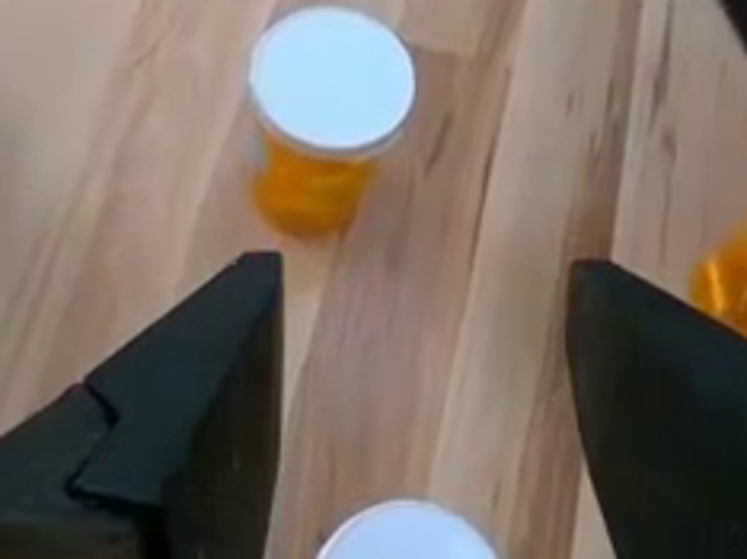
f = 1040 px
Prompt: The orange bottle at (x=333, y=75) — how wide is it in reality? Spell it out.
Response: Thirty-eight millimetres

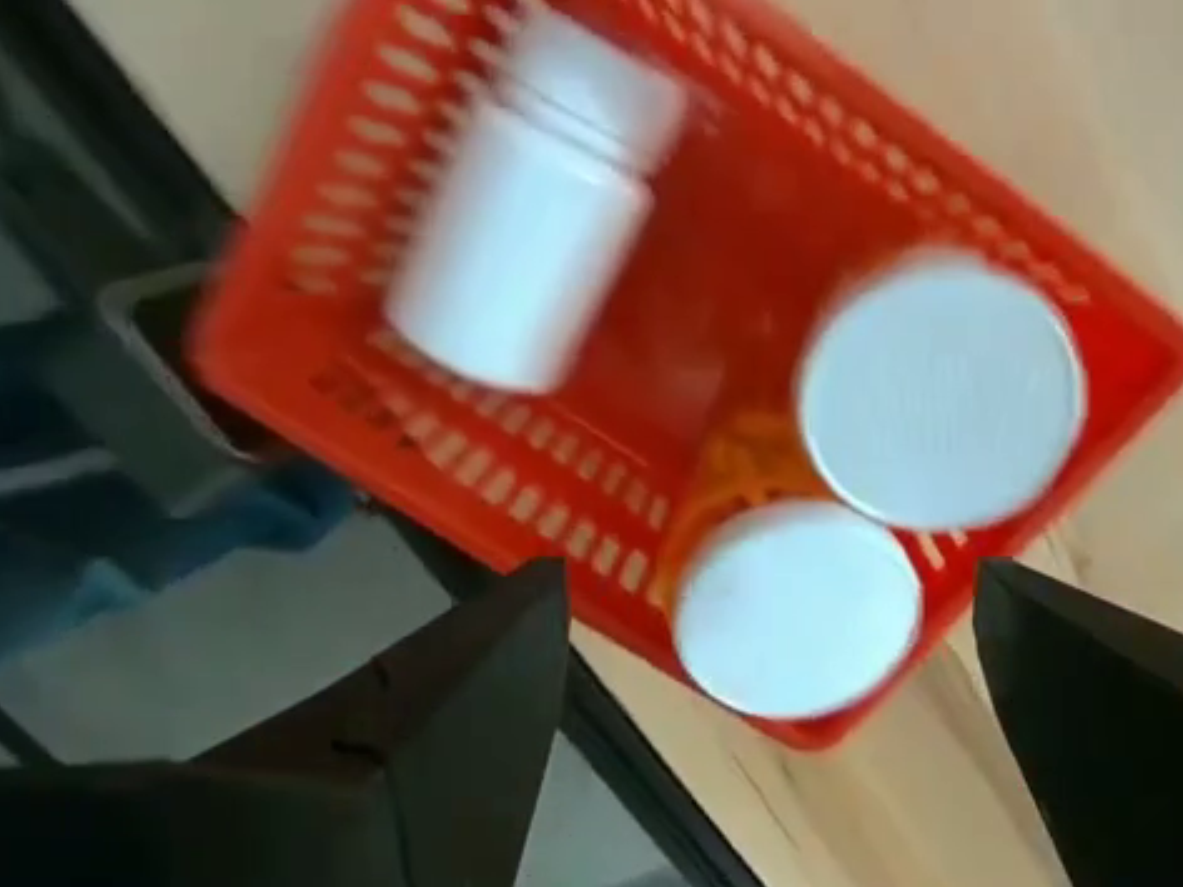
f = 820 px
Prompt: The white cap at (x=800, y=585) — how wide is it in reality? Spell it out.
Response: Forty-four millimetres

